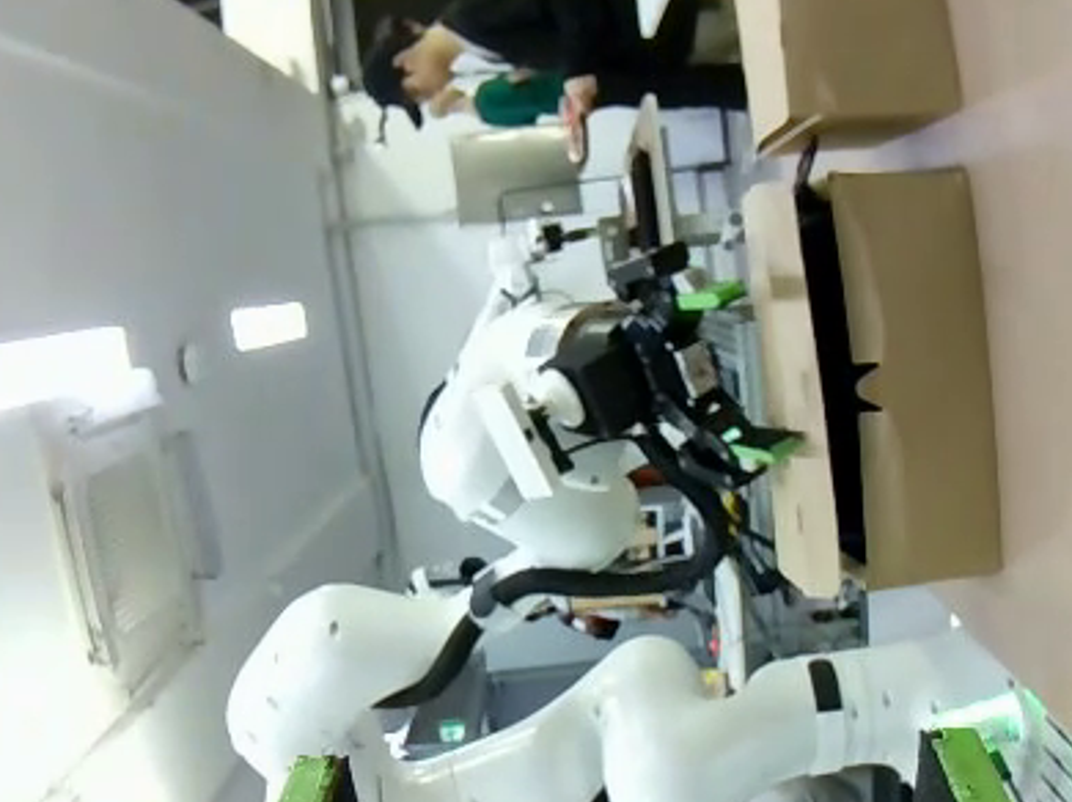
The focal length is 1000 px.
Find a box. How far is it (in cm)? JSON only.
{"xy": [908, 229], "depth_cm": 52.8}
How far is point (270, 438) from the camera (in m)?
4.289
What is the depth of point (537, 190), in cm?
546.7
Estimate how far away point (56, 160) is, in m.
2.623
